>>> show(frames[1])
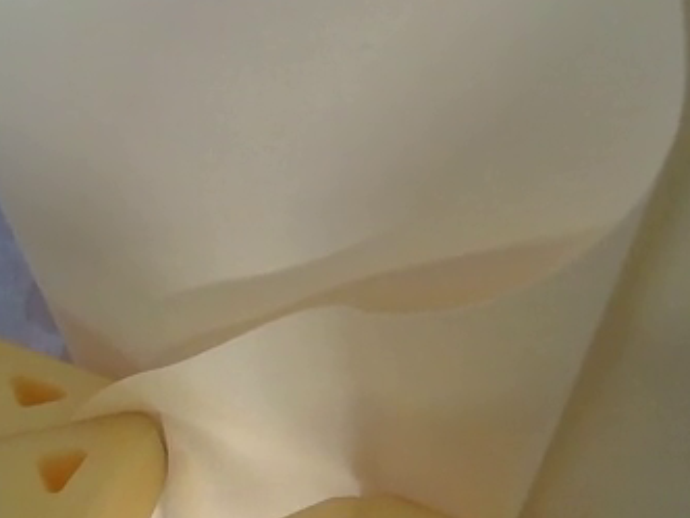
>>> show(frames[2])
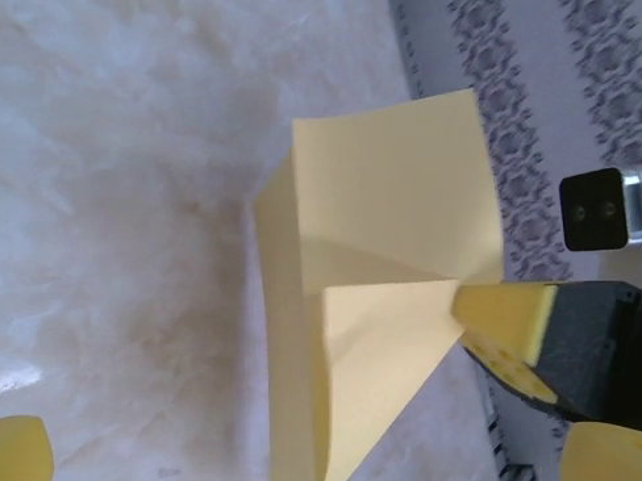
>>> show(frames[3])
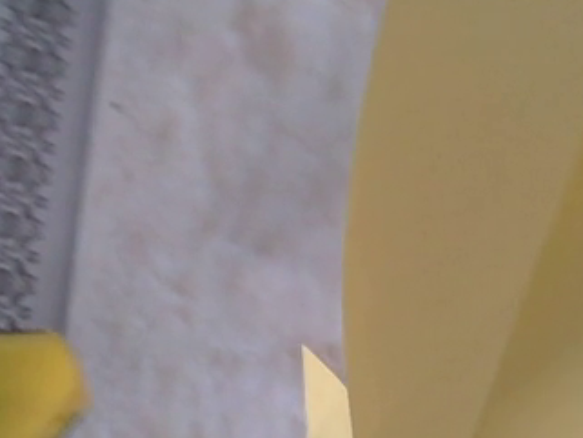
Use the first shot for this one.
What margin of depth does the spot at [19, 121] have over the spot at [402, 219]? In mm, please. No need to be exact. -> 30 millimetres
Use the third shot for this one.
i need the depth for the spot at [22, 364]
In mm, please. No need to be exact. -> 252 millimetres
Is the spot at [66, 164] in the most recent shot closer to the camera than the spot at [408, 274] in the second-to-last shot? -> no
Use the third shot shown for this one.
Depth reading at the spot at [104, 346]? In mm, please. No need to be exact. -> 649 millimetres
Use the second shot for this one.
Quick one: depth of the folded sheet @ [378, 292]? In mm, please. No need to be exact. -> 204 millimetres
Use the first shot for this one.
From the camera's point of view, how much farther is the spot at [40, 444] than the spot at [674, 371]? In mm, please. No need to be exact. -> 28 millimetres
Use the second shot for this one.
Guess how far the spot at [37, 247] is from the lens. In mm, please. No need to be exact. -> 234 millimetres
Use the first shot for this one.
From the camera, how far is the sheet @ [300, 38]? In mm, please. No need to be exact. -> 78 millimetres
